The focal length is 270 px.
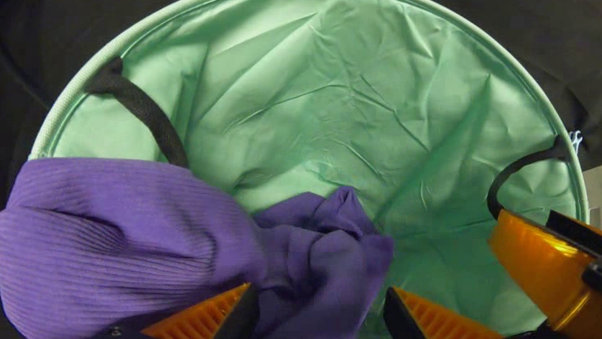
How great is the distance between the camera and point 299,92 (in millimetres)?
266

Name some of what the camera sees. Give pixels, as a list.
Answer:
- purple ribbed knit garment (131,245)

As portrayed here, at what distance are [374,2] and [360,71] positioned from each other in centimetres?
9.2

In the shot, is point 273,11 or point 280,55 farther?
point 280,55

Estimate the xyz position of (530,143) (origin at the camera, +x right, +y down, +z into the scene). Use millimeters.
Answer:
(212, -33, 175)

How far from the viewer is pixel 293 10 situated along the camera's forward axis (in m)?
0.174

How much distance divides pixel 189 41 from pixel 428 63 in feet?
0.683

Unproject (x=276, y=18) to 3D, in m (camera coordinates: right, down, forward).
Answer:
(-0.022, -0.136, 0.176)

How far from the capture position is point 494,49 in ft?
0.521

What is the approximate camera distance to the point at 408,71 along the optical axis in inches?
9.04

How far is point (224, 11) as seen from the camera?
14.8 centimetres

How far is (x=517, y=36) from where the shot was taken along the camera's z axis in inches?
16.02

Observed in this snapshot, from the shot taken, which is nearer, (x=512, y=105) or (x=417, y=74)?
(x=512, y=105)

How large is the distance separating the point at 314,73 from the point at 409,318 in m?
0.246

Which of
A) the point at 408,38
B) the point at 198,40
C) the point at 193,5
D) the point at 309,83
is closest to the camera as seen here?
the point at 193,5

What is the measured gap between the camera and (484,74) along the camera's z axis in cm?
18.5

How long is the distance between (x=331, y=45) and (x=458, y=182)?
0.703 ft

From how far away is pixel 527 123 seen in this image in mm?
170
